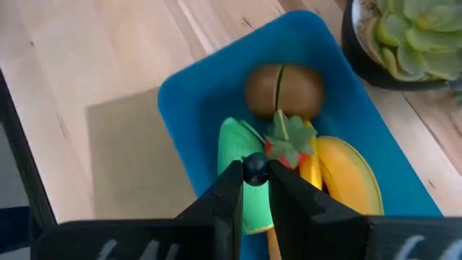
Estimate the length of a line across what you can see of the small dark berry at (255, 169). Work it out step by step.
Actual size ~ 1.5 cm
Endpoints: (255, 152), (255, 185)
Apparent size = 185 - 152 = 33 px
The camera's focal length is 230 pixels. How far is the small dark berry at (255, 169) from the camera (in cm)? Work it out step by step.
Distance from the camera = focal length * actual size / apparent size = 230 * 1.5 / 33 = 10.5 cm
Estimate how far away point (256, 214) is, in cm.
16.8
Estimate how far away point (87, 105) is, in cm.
25.8
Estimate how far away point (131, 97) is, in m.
0.249
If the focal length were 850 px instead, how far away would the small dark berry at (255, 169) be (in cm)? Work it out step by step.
Distance from the camera = focal length * actual size / apparent size = 850 * 1.5 / 33 = 38.6 cm
